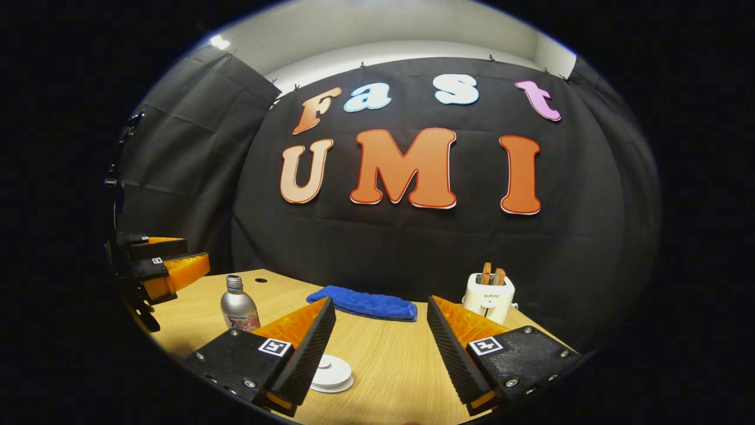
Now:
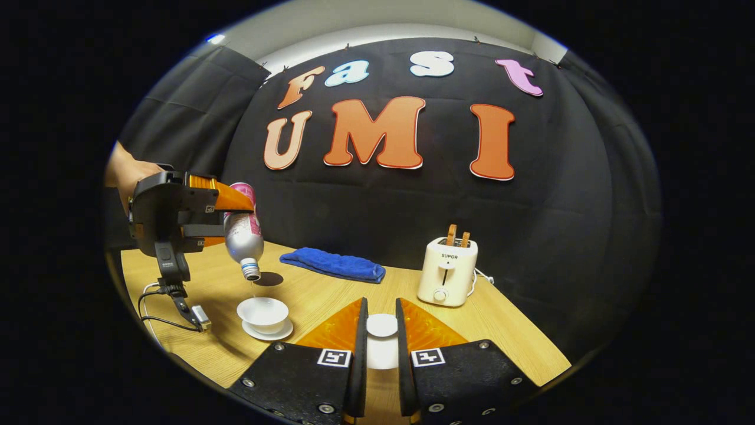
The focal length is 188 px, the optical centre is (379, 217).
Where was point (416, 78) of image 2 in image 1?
[443, 106]
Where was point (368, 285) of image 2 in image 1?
[405, 324]
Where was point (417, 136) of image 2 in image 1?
[450, 172]
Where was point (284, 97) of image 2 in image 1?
[299, 121]
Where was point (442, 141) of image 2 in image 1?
[473, 178]
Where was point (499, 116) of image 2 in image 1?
[527, 148]
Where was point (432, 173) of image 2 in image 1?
[463, 210]
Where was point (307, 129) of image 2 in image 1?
[329, 160]
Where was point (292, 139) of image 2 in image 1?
[312, 170]
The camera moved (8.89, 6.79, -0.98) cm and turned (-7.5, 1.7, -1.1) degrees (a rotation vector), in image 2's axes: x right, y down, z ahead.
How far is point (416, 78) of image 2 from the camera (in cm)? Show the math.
Same point in image 1: (443, 106)
Lens distortion: too large to triangulate
Depth ≈ 54.2 cm
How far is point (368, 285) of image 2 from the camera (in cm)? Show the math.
Same point in image 1: (405, 324)
Lens distortion: too large to triangulate
Depth ≈ 51.6 cm
